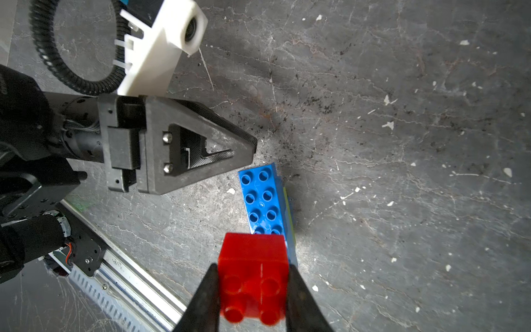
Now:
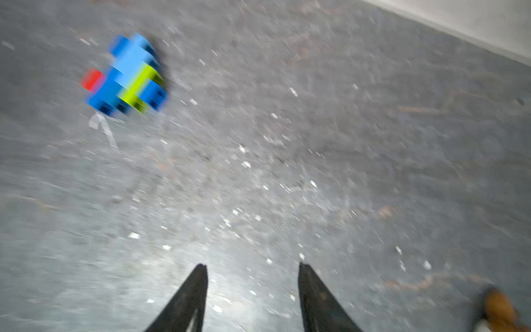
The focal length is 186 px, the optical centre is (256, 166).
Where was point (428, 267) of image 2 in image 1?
out of view
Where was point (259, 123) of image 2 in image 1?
[421, 58]
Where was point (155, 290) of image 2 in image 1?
hidden
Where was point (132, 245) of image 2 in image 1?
[227, 201]
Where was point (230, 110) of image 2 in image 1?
[374, 34]
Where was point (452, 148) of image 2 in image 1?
out of view
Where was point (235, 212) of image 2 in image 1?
[353, 189]
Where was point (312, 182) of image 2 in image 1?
[499, 168]
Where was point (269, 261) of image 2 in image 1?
[390, 258]
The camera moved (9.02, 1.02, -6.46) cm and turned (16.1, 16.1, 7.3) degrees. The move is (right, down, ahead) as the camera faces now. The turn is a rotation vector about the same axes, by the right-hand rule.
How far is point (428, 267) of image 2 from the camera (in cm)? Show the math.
Match in image 1: out of view, so can't triangulate
Estimated depth: about 29.1 cm
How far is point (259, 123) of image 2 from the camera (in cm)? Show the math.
Match in image 1: (421, 58)
Lens distortion: small, but non-square pixels can throw off triangulation
Estimated depth: about 31.1 cm
